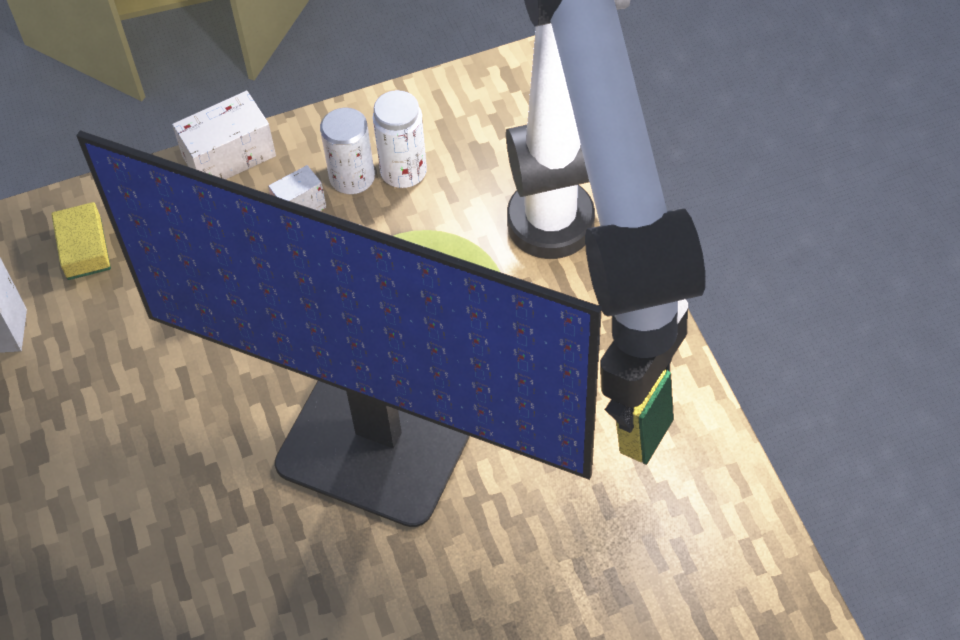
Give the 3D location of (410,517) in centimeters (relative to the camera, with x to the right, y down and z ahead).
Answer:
(-8.7, 24.9, 199.0)

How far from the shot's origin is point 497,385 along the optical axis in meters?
1.760

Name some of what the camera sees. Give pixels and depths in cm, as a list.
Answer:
- box [300, 189]: 220.8 cm

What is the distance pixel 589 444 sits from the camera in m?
1.786

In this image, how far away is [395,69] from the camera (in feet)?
11.227

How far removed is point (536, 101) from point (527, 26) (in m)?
1.602

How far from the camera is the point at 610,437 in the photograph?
6.732ft

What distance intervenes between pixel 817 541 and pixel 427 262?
1.438 meters

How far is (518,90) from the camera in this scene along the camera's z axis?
2.368 m

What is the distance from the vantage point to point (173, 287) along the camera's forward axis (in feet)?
6.221

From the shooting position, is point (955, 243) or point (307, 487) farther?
point (955, 243)

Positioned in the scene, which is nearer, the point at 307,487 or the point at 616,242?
the point at 616,242

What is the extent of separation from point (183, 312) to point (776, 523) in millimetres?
782

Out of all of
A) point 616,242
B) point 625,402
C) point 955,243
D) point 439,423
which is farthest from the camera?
point 955,243

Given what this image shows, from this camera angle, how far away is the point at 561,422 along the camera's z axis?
1769 millimetres

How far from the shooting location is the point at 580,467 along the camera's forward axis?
6.043 ft

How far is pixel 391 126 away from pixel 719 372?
0.555m

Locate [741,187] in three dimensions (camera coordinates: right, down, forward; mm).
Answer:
(533, -270, 3222)
